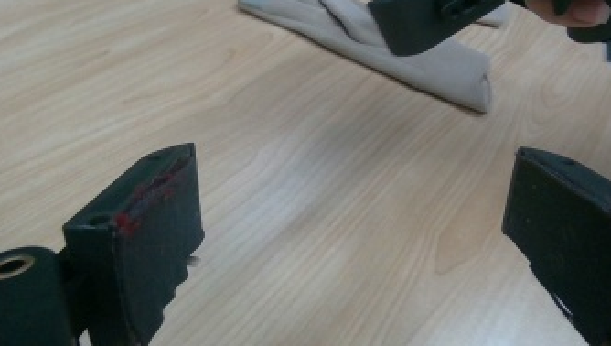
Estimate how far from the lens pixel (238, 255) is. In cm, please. It's roughly 21.1 cm from the lens.
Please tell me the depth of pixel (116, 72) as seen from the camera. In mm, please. Pixel (116, 72) sits about 290 mm away.
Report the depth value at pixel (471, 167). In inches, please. 10.7 in, roughly.
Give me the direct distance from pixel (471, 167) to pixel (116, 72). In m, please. It comes to 0.263 m.
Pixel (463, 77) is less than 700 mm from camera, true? Yep
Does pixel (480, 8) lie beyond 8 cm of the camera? Yep
